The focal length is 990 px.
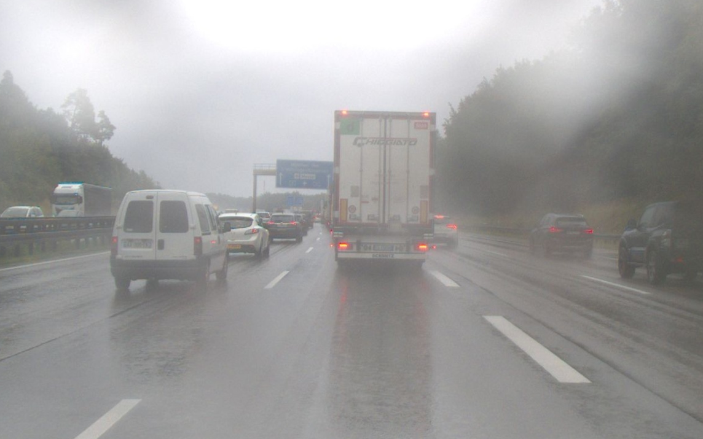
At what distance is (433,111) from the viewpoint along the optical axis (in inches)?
986

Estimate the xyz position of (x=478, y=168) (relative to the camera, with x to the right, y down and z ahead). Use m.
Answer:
(3.21, -1.24, 24.93)

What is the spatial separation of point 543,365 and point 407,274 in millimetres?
15139

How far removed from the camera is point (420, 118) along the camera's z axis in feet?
82.6

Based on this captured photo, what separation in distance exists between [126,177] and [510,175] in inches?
405

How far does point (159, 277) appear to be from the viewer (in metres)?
18.9

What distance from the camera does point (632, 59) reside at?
6354 cm

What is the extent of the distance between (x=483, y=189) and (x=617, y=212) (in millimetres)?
40238

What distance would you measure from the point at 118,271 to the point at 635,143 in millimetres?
62548

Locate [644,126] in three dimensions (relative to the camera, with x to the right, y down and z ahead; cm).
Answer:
(1958, -594, 6539)

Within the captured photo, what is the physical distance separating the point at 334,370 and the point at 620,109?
4767cm

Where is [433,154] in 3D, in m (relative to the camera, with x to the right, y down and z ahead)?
(2.09, -1.57, 25.07)

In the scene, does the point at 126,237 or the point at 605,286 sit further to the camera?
the point at 605,286

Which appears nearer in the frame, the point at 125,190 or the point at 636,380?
the point at 636,380

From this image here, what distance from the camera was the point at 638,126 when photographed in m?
67.4

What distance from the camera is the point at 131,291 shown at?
18771 millimetres

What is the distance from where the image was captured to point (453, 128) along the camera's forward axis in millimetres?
25017

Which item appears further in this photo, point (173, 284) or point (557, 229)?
point (557, 229)

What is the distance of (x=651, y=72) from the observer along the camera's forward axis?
2464 inches

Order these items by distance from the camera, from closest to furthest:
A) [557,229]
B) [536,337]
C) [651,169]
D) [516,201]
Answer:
[536,337] < [516,201] < [557,229] < [651,169]

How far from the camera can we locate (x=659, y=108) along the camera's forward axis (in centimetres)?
6552

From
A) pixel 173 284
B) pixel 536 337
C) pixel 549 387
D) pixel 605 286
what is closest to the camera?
pixel 549 387

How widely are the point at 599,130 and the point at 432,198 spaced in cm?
5456
